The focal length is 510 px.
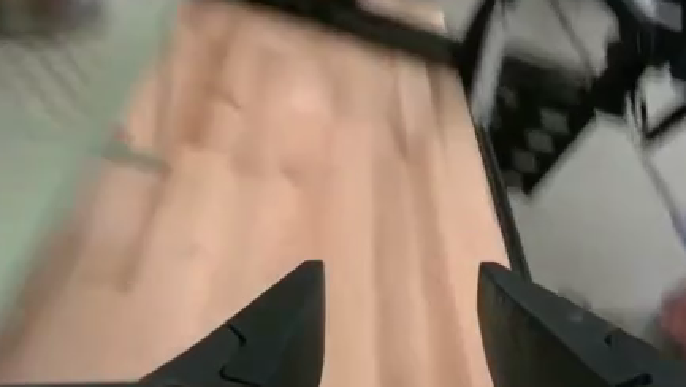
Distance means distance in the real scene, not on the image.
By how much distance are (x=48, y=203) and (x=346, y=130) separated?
1.079ft

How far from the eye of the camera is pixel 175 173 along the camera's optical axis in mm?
481

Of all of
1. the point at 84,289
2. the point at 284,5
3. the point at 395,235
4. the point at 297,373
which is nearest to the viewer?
the point at 297,373

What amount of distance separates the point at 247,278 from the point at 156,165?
0.468ft

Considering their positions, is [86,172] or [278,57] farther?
[278,57]

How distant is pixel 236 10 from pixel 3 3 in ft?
1.050

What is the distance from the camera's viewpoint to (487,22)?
682 mm

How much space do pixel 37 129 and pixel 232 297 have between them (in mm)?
233

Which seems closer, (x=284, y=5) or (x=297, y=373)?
(x=297, y=373)

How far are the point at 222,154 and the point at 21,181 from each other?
174 mm

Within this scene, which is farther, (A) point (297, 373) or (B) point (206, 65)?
(B) point (206, 65)

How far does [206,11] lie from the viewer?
0.690 metres

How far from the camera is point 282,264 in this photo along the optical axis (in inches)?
17.89

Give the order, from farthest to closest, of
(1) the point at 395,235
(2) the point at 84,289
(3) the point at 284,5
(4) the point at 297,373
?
1. (3) the point at 284,5
2. (1) the point at 395,235
3. (2) the point at 84,289
4. (4) the point at 297,373

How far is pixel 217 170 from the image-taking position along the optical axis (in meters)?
0.503

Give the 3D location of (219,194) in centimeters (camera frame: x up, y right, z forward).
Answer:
(-0.1, -11.5, 48.3)

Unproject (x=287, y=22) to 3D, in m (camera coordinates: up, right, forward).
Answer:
(0.249, -0.081, 0.752)

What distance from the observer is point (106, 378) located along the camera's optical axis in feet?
1.115

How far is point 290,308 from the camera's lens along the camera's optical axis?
81 millimetres

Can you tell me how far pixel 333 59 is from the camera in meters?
0.736

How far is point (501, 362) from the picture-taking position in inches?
3.63

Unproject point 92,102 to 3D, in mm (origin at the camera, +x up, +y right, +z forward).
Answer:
(88, -242, 502)

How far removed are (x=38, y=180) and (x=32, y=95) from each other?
0.339 feet
